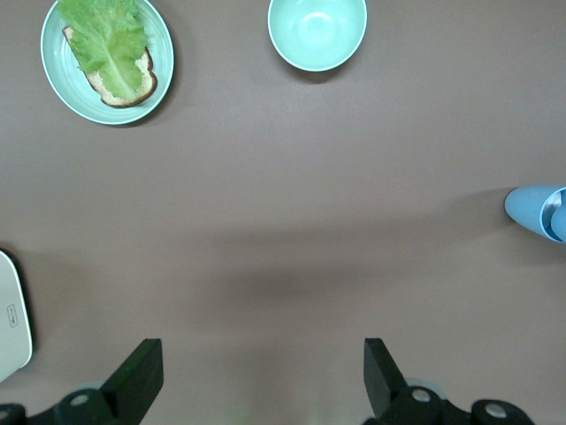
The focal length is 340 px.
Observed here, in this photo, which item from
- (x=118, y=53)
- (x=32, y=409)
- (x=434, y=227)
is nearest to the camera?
(x=118, y=53)

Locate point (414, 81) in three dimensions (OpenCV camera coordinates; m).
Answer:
(0.198, -0.207, 0.525)

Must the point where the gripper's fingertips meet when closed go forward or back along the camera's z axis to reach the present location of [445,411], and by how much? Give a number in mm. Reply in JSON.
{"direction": "back", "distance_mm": 65}

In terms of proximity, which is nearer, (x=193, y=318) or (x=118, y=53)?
(x=118, y=53)

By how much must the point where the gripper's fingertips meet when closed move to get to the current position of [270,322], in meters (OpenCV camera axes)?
(-0.017, 0.126, 0.441)

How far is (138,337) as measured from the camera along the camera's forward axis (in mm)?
618

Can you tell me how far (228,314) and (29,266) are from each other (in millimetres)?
360

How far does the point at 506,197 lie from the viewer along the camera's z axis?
55.4 cm

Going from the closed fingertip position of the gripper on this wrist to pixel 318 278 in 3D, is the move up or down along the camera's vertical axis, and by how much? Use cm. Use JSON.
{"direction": "down", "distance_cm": 4.4}

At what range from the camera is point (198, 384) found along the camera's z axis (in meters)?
0.633

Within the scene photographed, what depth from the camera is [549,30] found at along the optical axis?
507mm

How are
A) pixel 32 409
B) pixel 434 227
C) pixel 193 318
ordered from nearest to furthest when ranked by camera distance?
pixel 434 227 < pixel 193 318 < pixel 32 409

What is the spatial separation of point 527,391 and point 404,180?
454mm

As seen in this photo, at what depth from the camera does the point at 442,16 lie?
1.663 ft

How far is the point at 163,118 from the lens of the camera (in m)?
0.546

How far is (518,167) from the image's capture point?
545 mm

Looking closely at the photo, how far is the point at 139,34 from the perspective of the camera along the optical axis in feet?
1.649

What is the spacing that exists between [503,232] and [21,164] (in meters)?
0.809

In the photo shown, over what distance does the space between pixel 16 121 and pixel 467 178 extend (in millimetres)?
737

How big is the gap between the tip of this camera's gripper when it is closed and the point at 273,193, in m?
0.411

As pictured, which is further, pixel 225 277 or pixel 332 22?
pixel 225 277

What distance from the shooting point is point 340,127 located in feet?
1.775

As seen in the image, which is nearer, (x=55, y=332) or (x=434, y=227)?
(x=434, y=227)

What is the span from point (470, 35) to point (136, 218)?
1.971 ft

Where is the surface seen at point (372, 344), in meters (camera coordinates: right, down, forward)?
(0.036, 0.053, 0.141)

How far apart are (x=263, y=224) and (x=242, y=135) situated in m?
0.147

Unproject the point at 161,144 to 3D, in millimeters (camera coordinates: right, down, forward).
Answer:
(-201, -116, 554)
